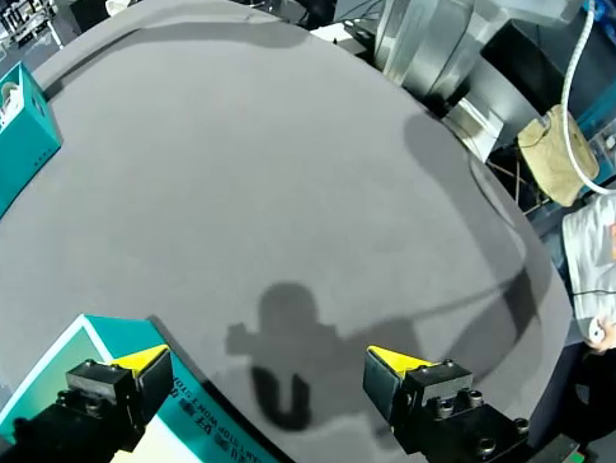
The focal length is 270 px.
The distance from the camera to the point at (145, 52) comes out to 457 mm.
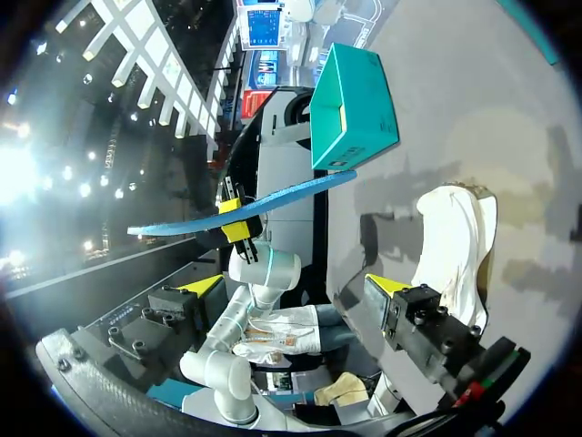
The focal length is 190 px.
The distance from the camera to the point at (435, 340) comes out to 42 mm.
